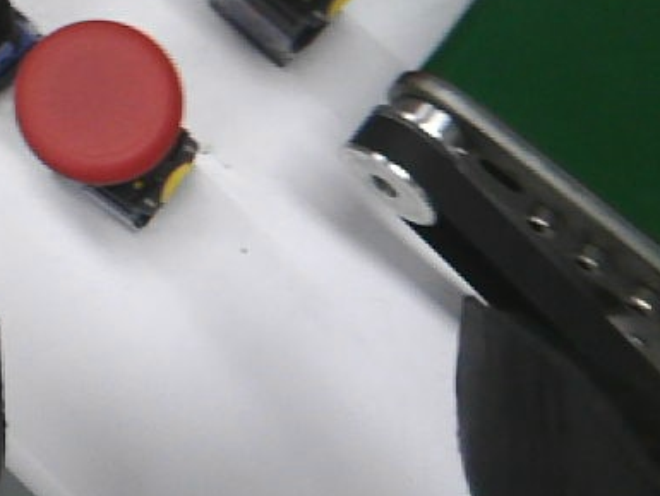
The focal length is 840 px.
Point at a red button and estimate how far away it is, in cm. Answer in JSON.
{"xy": [96, 84], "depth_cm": 19.0}
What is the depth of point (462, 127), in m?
0.20
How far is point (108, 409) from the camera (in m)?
0.24
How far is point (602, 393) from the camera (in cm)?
8.8
